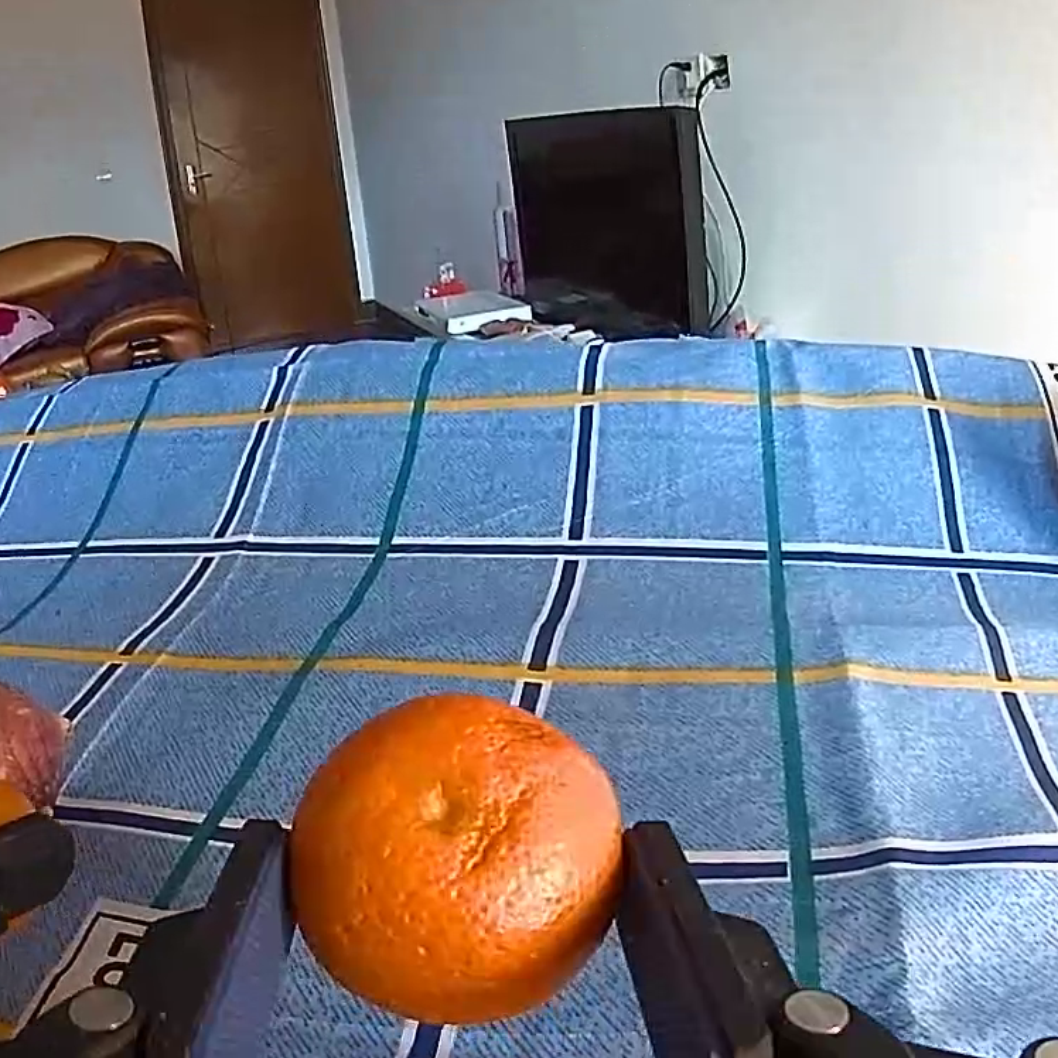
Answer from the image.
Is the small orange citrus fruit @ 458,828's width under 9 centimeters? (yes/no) Yes.
